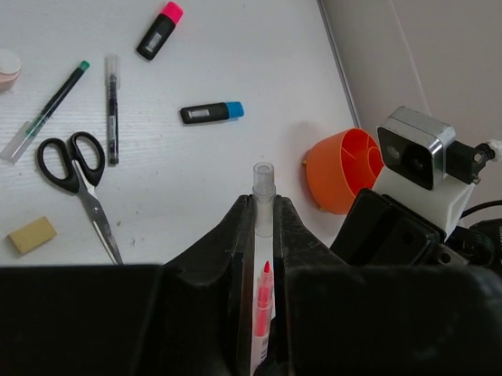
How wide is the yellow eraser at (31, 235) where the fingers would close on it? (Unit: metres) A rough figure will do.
Around 0.02 m across.
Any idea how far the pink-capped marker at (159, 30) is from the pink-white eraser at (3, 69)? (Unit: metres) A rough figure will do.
roughly 0.20 m
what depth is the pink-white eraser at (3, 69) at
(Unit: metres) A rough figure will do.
0.33 m or so.
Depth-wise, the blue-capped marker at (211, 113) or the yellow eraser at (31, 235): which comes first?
The yellow eraser is nearer the lens.
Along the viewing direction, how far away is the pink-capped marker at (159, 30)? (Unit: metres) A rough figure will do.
Approximately 0.48 m.
